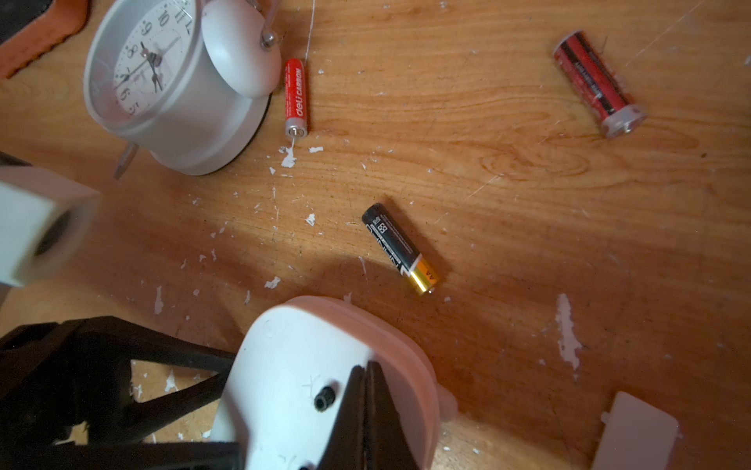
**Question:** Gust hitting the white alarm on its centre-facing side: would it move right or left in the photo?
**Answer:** left

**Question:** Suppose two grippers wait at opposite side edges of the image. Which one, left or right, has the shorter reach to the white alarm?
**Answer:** left

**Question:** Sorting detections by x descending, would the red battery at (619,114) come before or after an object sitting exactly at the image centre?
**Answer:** before

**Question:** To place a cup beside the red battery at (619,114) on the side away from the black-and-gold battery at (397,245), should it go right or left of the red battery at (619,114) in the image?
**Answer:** right

